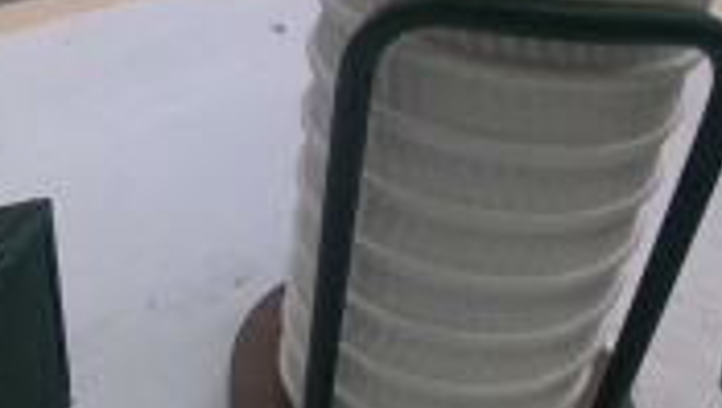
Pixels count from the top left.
What depth does the camera see the point at 435,360 at?
Approximately 0.186 m.
Is it the case that the point at 282,55 is closer to the camera than the point at 125,335? Write 1 for yes and 0 for no.
0
Give me the direct distance from the point at 270,10 to the point at 427,105.
Approximately 0.346 m.
What depth does the camera see the point at 146,26 at?
Approximately 0.446 m.
Distance of the point at 443,294 from camera < 0.083 m? Write 1 for yes and 0 for no.
0
depth from camera for the point at 427,105
Approximately 0.159 m.
Between the point at 282,55 and the point at 125,335, how far is it?
Approximately 0.215 m.
